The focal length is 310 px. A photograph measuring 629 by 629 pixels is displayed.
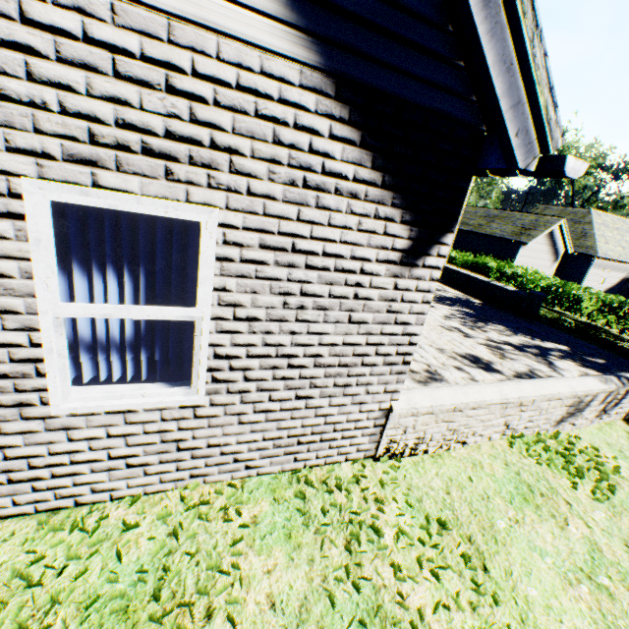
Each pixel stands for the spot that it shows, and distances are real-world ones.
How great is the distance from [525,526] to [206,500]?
327cm

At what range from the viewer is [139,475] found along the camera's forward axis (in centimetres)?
274

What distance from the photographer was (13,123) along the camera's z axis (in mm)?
1632

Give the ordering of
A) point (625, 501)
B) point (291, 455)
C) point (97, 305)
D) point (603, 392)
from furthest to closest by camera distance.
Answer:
point (603, 392), point (625, 501), point (291, 455), point (97, 305)

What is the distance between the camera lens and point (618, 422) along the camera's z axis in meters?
5.80

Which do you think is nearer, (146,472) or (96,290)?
(96,290)

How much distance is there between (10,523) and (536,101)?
4987 mm

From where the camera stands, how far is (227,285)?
2.36 m

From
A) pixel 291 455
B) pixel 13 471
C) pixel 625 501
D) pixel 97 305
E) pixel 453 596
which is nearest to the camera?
pixel 97 305

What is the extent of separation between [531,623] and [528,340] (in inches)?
329

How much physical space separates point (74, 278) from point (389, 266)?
8.07ft

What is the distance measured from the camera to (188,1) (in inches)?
66.2

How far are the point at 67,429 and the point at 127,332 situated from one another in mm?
817

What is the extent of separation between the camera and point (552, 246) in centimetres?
2570

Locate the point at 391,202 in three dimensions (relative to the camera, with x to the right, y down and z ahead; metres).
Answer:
(0.63, -0.91, 2.56)

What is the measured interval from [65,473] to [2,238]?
184cm

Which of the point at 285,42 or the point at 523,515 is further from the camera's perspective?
the point at 523,515

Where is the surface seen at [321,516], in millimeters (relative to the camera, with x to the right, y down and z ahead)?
(70, 1912, 2977)

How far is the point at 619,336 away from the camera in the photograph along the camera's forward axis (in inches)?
634

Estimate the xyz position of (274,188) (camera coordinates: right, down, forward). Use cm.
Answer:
(-28, -89, 221)

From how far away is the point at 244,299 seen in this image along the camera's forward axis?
2445 mm

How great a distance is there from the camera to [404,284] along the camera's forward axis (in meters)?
2.94

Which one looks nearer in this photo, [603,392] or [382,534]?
[382,534]
